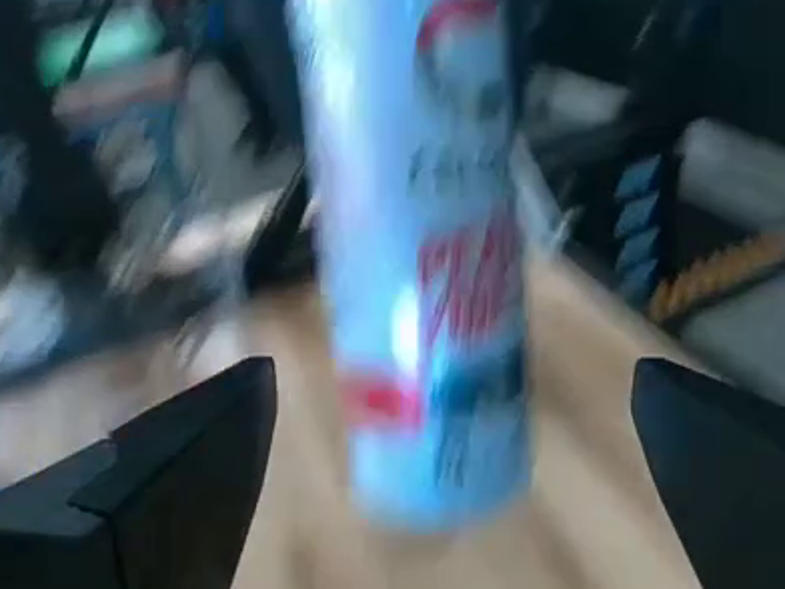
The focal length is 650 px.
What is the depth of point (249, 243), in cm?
57.6
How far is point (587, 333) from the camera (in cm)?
45.8
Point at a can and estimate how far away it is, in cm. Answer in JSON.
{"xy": [397, 13], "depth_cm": 15.6}
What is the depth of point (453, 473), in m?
0.182
